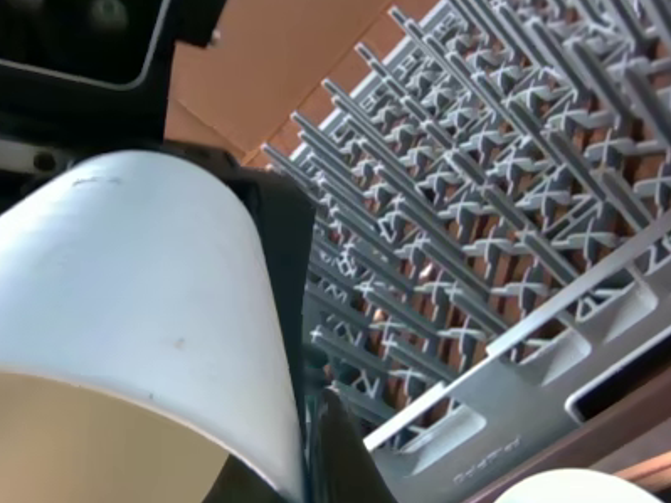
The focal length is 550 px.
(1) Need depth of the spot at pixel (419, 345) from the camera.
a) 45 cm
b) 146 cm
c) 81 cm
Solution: a) 45 cm
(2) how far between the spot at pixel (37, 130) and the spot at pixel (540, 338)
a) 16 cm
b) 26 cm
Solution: b) 26 cm
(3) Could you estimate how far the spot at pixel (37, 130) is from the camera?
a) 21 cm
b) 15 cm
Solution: b) 15 cm
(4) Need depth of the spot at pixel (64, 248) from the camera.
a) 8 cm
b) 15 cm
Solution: a) 8 cm
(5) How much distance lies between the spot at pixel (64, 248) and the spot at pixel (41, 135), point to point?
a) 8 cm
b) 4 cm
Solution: a) 8 cm
